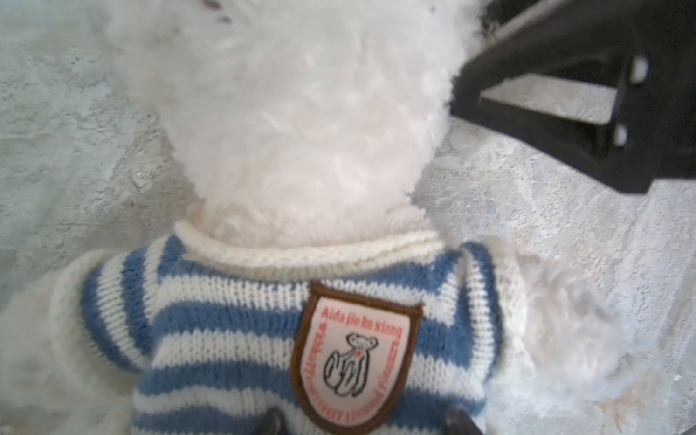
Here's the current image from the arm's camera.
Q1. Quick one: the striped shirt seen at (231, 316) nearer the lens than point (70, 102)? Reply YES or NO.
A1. YES

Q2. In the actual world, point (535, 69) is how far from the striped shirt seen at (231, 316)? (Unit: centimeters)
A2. My estimate is 12 cm.

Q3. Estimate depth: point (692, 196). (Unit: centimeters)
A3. Point (692, 196) sits about 21 cm away.

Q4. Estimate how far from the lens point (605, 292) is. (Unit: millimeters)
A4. 194 mm.

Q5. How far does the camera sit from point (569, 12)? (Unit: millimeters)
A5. Roughly 90 mm from the viewpoint.

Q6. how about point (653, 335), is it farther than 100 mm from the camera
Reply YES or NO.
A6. YES

